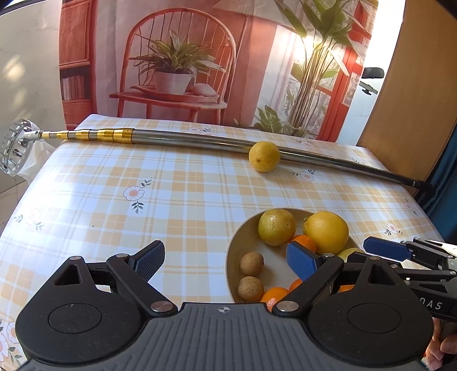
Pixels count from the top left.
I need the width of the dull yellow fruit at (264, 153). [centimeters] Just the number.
5.6
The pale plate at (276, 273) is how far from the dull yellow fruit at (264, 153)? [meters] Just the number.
0.202
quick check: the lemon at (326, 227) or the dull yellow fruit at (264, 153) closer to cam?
lemon
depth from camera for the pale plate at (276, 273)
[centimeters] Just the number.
23.2
